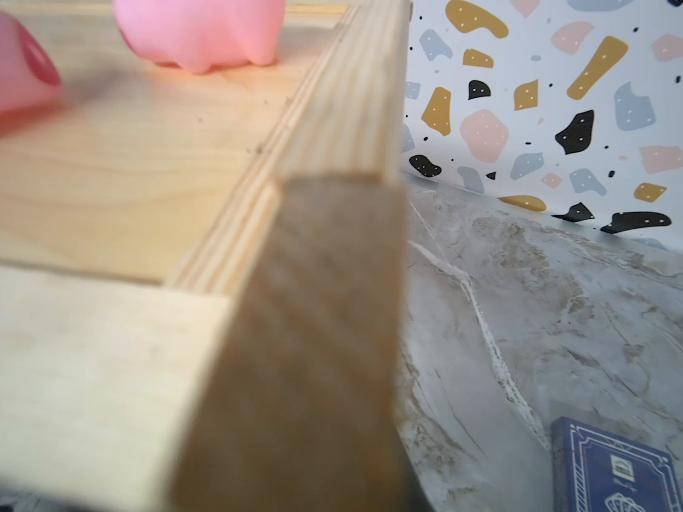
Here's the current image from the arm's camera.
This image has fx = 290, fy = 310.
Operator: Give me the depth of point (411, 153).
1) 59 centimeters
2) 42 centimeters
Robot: 2)
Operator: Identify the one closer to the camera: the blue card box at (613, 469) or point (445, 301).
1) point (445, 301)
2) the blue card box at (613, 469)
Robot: 2)
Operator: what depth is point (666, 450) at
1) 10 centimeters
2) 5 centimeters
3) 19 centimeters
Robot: 3)
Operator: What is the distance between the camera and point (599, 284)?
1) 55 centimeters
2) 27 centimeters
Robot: 2)
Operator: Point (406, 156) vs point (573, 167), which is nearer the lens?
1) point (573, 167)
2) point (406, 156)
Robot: 1)
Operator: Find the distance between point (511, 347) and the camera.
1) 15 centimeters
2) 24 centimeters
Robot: 2)
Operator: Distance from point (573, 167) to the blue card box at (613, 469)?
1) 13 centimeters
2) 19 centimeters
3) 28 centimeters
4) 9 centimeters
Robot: 3)
